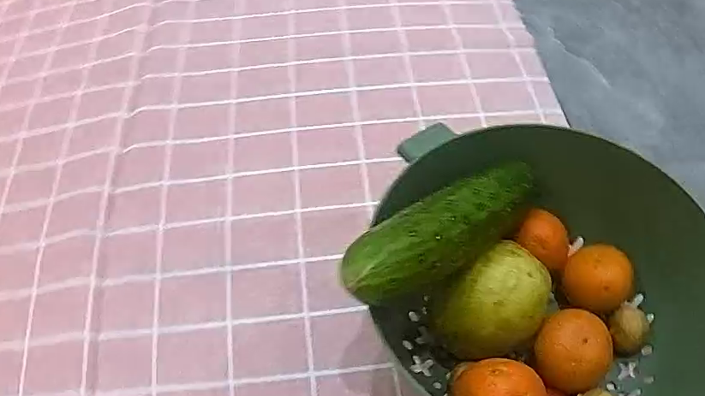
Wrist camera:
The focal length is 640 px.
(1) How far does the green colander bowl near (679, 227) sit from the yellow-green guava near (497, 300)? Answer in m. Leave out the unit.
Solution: 0.127
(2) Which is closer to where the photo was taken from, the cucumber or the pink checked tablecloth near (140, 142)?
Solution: cucumber
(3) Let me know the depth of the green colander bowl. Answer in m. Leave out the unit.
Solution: 0.367
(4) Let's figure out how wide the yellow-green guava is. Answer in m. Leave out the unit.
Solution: 0.071
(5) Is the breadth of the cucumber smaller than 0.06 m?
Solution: Yes
